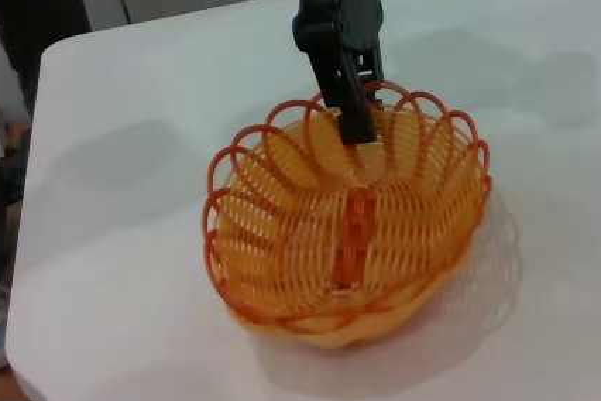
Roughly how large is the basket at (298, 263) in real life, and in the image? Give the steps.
Actual size ≈ 14.1 cm
Opposite edges: (204, 248), (490, 185)
Size in the image = √((490 - 204)² + (248 - 185)²) = 293 px
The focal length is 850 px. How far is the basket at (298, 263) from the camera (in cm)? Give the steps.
Depth = focal length × actual size / size in the image = 850 × 14.1 / 293 = 40.9 cm
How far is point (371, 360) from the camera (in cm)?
38.8
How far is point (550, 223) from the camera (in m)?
0.46
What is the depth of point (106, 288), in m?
0.45
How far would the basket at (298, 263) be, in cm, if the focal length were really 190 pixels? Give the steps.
Depth = focal length × actual size / size in the image = 190 × 14.1 / 293 = 9.1 cm
